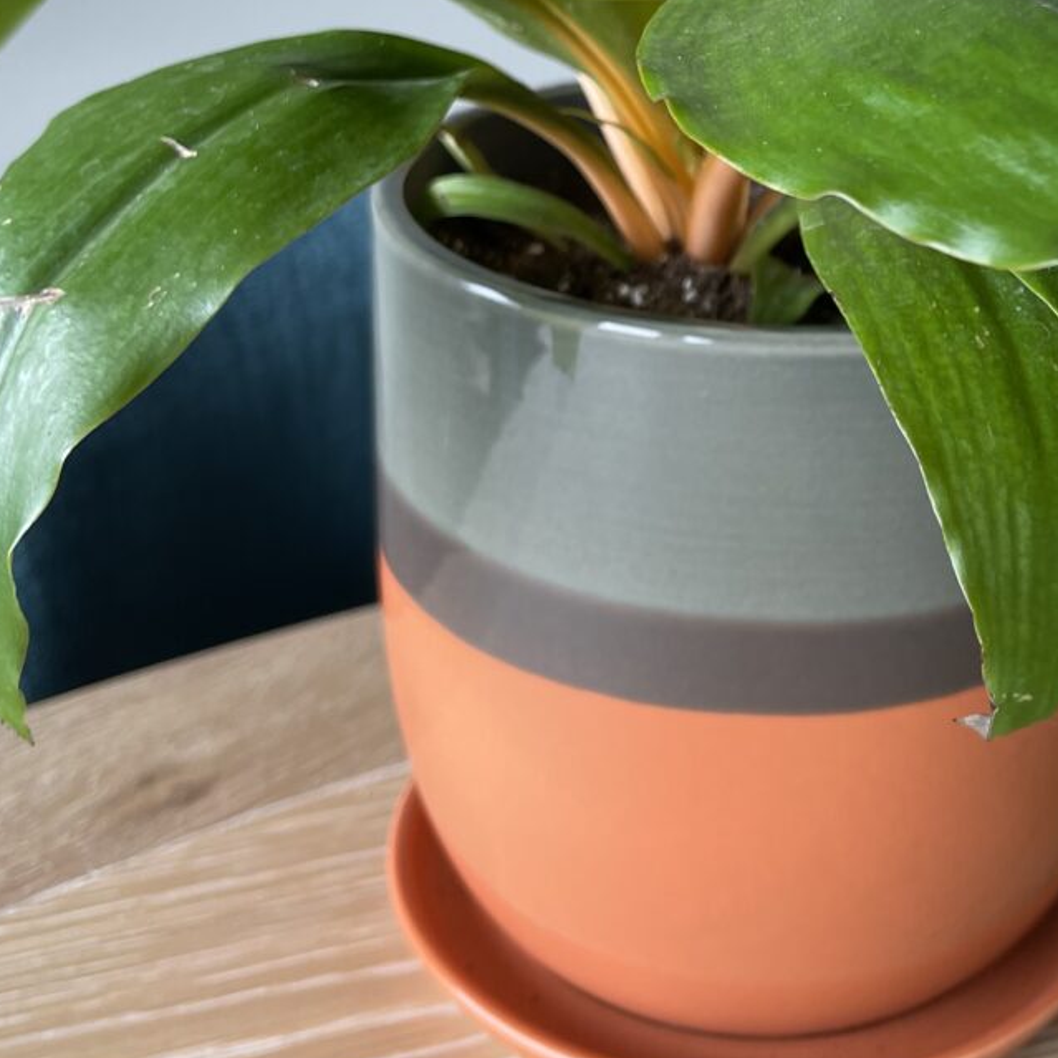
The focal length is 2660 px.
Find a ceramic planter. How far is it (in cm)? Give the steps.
Pixel: (704, 664)
Opposite edges: (376, 206), (964, 977)
Apparent size = √((964 - 376)² + (977 - 206)²) = 970 px
True size ≈ 19.4 cm
Depth = focal length × true size / apparent size = 2660 × 19.4 / 970 = 53.2 cm
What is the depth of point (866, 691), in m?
0.525
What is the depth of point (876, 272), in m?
0.449
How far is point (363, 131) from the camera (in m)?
0.504
